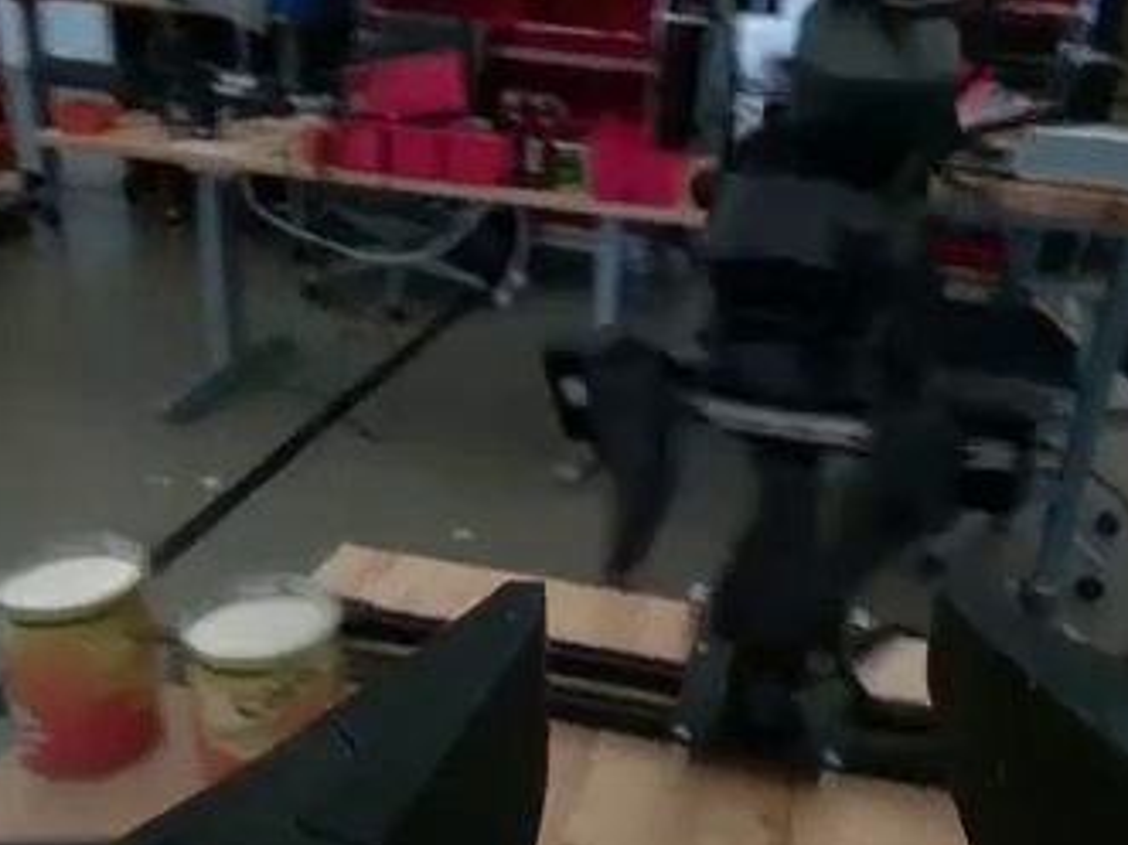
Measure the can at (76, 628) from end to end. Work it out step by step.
Actual size ≈ 11.1 cm
Edge pixels: (64, 541), (97, 774)
Size in pixels = √((97 - 64)² + (774 - 541)²) = 235 px
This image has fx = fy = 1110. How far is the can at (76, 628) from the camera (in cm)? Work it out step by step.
Depth = focal length · actual size / size in pixels = 1110 · 11.1 / 235 = 52.4 cm
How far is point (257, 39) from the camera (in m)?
4.343
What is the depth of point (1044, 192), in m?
2.144
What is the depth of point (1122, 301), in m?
2.267
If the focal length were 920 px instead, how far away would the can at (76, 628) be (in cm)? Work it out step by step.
Depth = focal length · actual size / size in pixels = 920 · 11.1 / 235 = 43.5 cm
